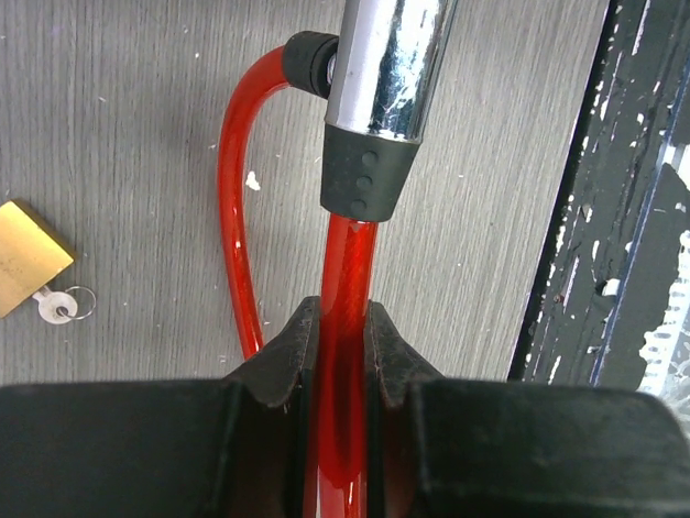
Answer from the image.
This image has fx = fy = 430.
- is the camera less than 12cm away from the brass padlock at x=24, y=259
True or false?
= false
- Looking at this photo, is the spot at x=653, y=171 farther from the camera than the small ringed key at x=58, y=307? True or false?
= true
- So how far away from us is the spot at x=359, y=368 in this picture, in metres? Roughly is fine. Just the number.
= 0.12
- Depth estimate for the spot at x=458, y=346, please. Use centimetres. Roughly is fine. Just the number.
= 29
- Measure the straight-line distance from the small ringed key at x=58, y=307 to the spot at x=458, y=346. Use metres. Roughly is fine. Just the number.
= 0.24
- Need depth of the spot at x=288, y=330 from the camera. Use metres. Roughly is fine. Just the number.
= 0.11
